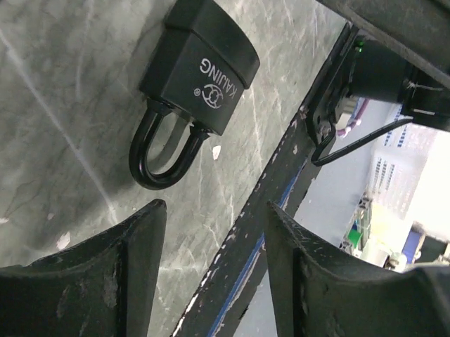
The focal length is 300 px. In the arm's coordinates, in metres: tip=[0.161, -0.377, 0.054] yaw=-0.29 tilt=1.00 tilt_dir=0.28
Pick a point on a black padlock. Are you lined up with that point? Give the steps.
Black padlock: at (200, 63)
Where the gripper would land if lowered vertically: (173, 188)
Offset right in the image ≈ 0.007 m
Offset up in the image ≈ 0.066 m
Image right, in the arm's axes = (cos(yaw), sin(yaw)) = (cos(-0.29), sin(-0.29)) = (0.958, -0.286)
Image up, in the arm's axes = (-sin(yaw), cos(yaw)) = (0.286, 0.958)
Move = offset right × image right + offset up × image up = 0.007 × (0.958, -0.286) + 0.066 × (0.286, 0.958) = (0.026, 0.061) m
Goal = tip + move = (0.161, -0.377) + (0.026, 0.061) = (0.187, -0.316) m
Distance to move = √(0.026² + 0.061²) = 0.066 m
Lined up (within 0.02 m)? 0.066 ≥ 0.02, so no
